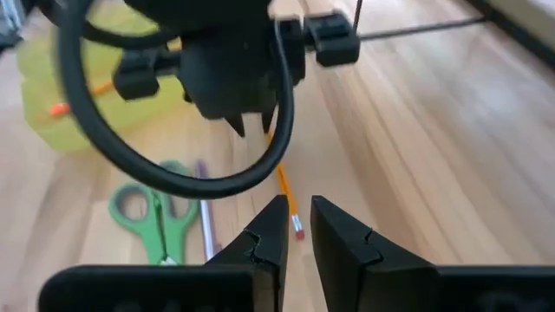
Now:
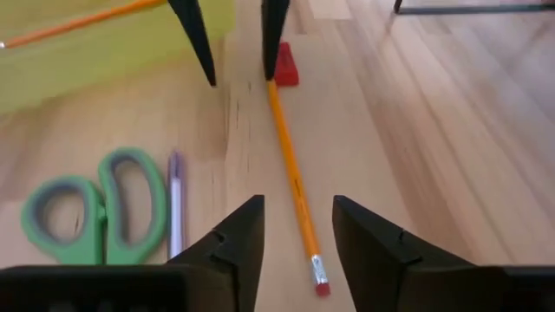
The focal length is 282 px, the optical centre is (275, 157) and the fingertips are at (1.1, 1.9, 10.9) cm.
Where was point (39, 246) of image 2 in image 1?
[122, 225]
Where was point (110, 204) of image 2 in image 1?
[161, 197]
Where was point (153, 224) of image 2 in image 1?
[190, 205]
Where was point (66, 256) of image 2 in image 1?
[140, 228]
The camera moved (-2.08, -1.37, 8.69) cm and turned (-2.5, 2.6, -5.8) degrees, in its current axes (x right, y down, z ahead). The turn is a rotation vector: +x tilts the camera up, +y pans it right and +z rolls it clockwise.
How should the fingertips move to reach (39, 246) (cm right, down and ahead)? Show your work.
Match in image 1: (122, 225)
Lens distortion: small
Corrected for the turn = (122, 225) rotated by (2.5, -2.6, 5.8) degrees = (101, 197)
Disparity in x = 101 - 39 = 62 px
Pixels from centre = 101 - 275 = -174 px
Depth = (focal length * move right - pixels from centre * move ahead) / disparity = (282 * (-2.08) - (-174) * 8.69) / 62 = (-586.56 - (-1512.06)) / 62 = 925.5 / 62 = 14.9 cm
Right of the camera ~ -12.6 cm
Down from the camera ~ 4.8 cm
Offset = (right, down, depth) - fingertips = (-12.6, 4.8, 14.9) - (1.1, 1.9, 10.9) = (-13.7, 2.9, 4.0) cm
Between the fingers? no
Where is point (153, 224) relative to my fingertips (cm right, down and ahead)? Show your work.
Match in image 1: (190, 205)
Lens distortion: small
Corrected for the turn = (190, 205) rotated by (2.5, -2.6, 5.8) degrees = (173, 184)
Disparity in y = 184 - 224 = -40 px
Pixels from centre = 184 - 157 = 27 px
Depth = (focal length * move down - pixels from centre * move ahead) / disparity = (282 * (-1.37) - 27 * 8.69) / (-40) = (-386.34 - 234.63) / (-40) = -620.97 / (-40) = 15.5 cm
Right of the camera = (x - centre x) * depth / focal length = (153 - 275) * 15.5 / 282 = -6.7 cm
Down from the camera = (y - centre y) * depth / focal length = (224 - 157) * 15.5 / 282 = 3.7 cm
Offset = (right, down, depth) - fingertips = (-6.7, 3.7, 15.5) - (1.1, 1.9, 10.9) = (-7.8, 1.8, 4.6) cm
Between the fingers? no
